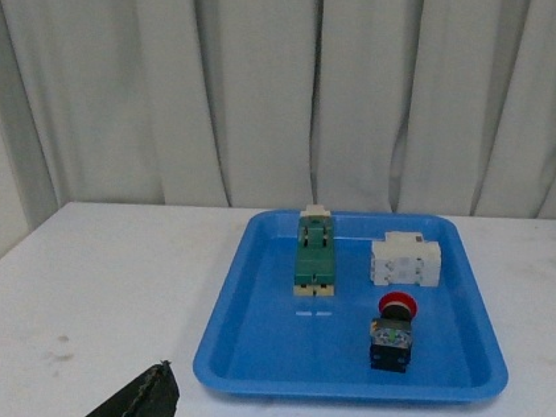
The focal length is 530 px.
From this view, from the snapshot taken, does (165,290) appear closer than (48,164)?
Yes

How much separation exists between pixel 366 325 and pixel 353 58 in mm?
314

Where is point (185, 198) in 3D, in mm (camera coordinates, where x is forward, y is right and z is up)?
(777, -130, 13)

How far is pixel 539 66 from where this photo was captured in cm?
61.4

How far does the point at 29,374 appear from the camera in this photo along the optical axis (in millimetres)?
484

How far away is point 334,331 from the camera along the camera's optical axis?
1.670 feet

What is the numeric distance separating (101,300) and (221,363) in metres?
0.19

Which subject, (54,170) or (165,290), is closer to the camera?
(165,290)

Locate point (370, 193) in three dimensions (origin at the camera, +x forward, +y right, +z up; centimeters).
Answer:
(72.2, 12.8, 2.1)

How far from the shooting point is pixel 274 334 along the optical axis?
0.51 meters

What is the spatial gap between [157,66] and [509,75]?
423 mm

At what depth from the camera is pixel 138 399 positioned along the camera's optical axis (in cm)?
8.6

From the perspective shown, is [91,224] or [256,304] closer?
[256,304]

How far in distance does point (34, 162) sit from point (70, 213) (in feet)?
0.27

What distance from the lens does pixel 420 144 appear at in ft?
2.22

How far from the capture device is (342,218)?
678 millimetres

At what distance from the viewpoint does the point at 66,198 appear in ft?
2.62

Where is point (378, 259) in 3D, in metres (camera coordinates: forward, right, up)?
(0.566, 0.110, -0.055)

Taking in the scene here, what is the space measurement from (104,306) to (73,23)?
1.116 feet

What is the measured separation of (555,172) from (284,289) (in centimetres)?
40.7

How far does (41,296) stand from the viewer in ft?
1.96
